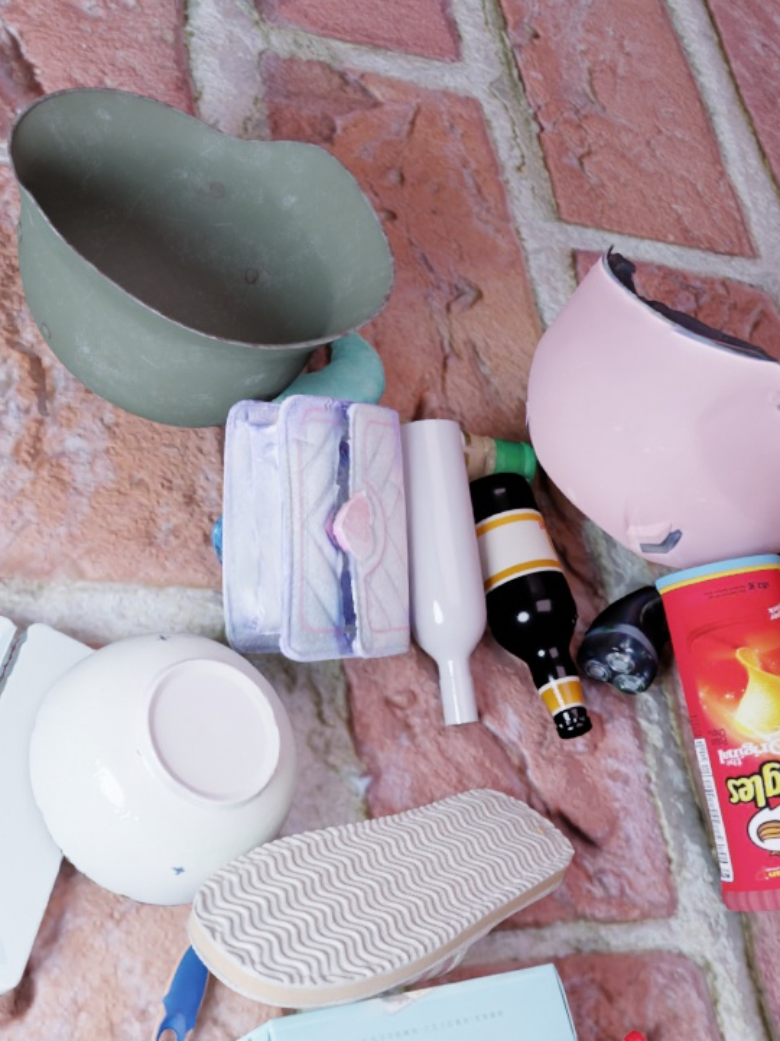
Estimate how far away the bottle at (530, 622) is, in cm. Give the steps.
Opposite edges: (523, 477), (558, 735)
Physical size ≈ 17.4 cm
Size in the image = √((558 - 523)² + (735 - 477)²) = 260 px
Focal length ≈ 1330 px
Depth = focal length × physical size / size in the image = 1330 × 17.4 / 260 = 89.0 cm
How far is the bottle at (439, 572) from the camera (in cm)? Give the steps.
Opposite edges: (439, 418), (454, 725)
Physical size ≈ 20.1 cm
Size in the image = √((454 - 439)² + (725 - 418)²) = 307 px
Depth = focal length × physical size / size in the image = 1330 × 20.1 / 307 = 87.1 cm
